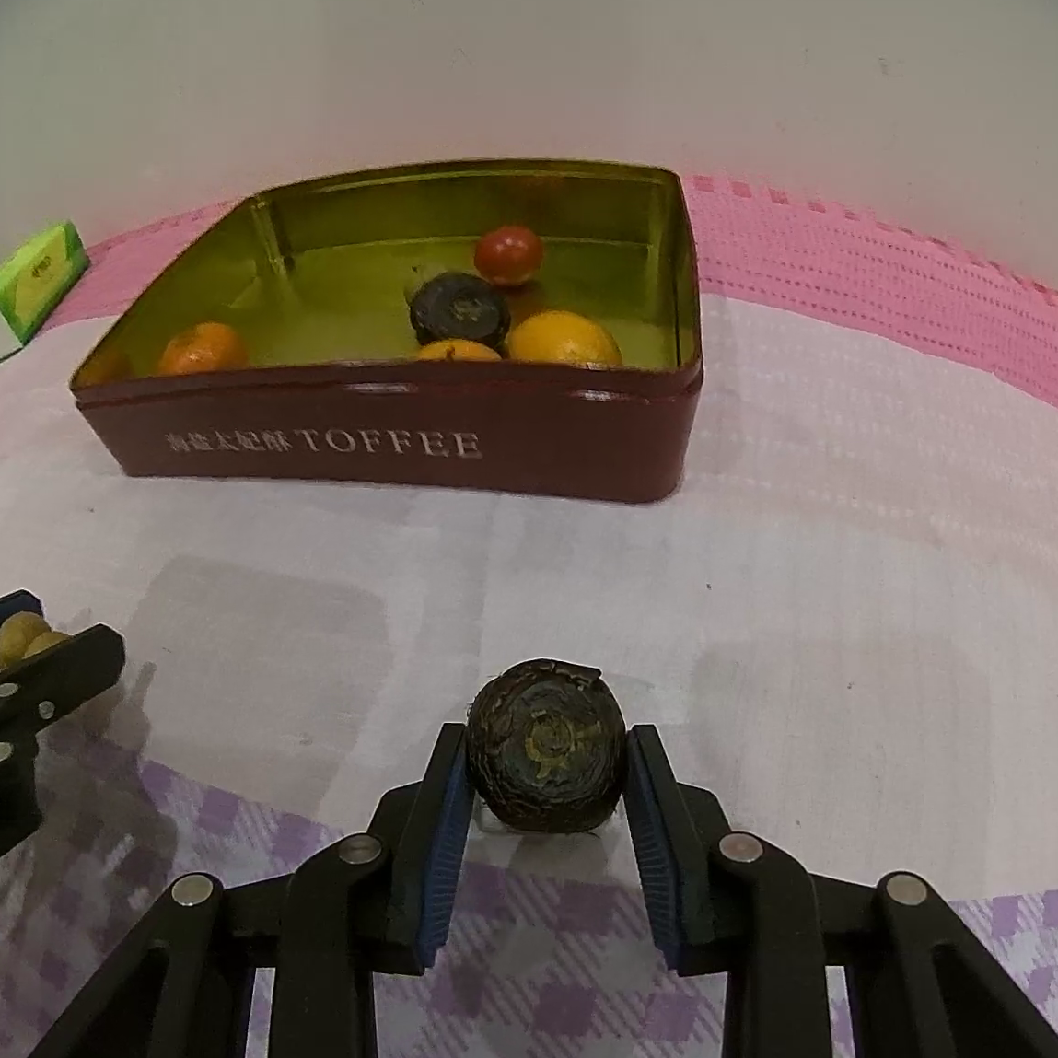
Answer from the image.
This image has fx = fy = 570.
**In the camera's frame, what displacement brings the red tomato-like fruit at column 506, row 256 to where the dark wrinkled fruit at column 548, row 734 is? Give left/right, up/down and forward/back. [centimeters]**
Right: 1.8 cm / down: 17.5 cm / back: 10.7 cm.

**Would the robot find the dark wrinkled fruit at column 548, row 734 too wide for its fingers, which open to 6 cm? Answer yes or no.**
No.

